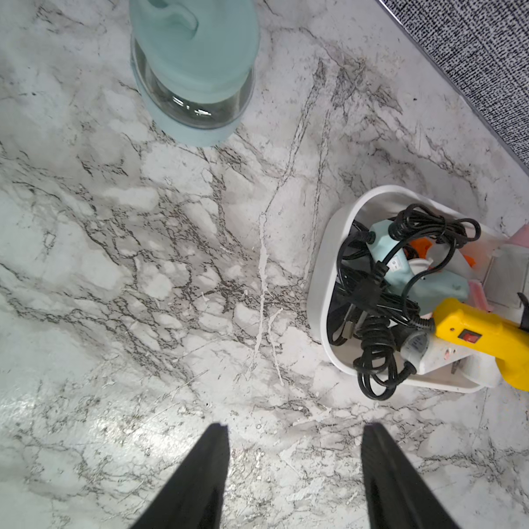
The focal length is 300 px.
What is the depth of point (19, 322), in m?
0.23
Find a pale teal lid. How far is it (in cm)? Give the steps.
Position in the image: (197, 37)
Endpoints: (143, 51), (257, 51)
Size in the image = 257 − 143 = 114 px
True size ≈ 5.9 cm
Depth = focal length × true size / size in the image = 300 × 5.9 / 114 = 15.5 cm
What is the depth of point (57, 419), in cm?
24.6
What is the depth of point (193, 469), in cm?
7.2
